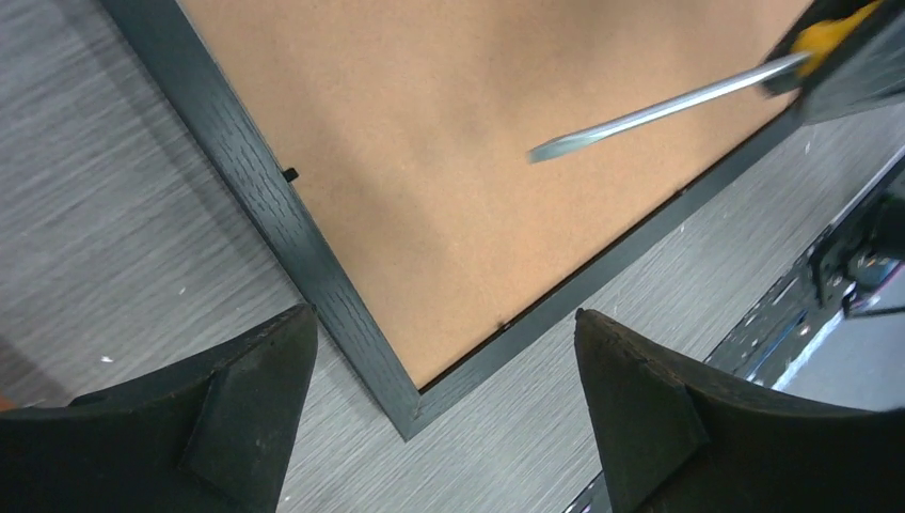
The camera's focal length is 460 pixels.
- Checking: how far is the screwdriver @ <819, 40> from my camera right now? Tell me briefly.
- The depth at the screwdriver @ <819, 40> is 14cm.
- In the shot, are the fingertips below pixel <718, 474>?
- No.
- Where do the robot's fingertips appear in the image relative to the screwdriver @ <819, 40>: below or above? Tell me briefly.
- In the image, the robot's fingertips are below the screwdriver @ <819, 40>.
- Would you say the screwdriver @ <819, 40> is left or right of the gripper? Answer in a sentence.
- From the hand's current position, the screwdriver @ <819, 40> is to the right.
